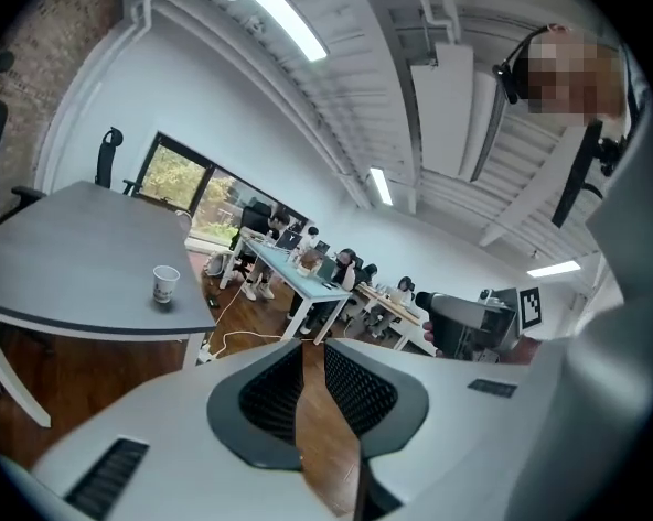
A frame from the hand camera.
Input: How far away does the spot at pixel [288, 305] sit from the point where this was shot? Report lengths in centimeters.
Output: Approximately 226.9 cm.
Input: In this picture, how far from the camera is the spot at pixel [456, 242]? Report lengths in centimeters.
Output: Roughly 320.4 cm.
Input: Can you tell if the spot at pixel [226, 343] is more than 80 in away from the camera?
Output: no
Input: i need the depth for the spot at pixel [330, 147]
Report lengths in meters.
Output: The spot at pixel [330, 147] sits about 2.229 m away.
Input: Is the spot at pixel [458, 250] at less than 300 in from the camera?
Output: yes
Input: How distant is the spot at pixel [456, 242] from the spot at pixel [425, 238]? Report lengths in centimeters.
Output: Just about 70.7 cm.
